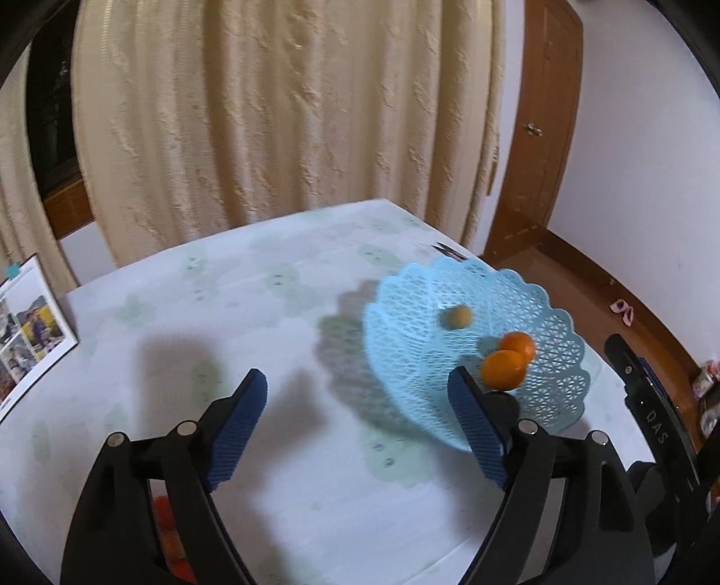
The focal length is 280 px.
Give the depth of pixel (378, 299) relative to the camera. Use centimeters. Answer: 24.3cm.
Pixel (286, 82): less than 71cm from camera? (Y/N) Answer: Y
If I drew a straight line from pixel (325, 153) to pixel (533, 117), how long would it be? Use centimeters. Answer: I'd say 126.0cm.
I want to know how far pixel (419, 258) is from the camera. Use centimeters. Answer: Depth: 38.5cm.
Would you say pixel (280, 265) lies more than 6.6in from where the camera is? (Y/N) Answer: Y
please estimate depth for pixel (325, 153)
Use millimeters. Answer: Somewhere near 667mm.
